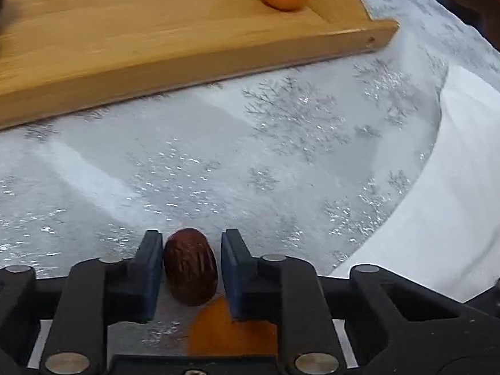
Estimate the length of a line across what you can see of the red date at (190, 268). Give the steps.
Actual size ~ 2.9 cm
Endpoints: (187, 228), (194, 306)
Size in the image = sqrt((194 - 187)**2 + (306 - 228)**2) = 78 px
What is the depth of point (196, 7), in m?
0.291
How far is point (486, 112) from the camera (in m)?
0.275
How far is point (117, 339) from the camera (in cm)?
14.3
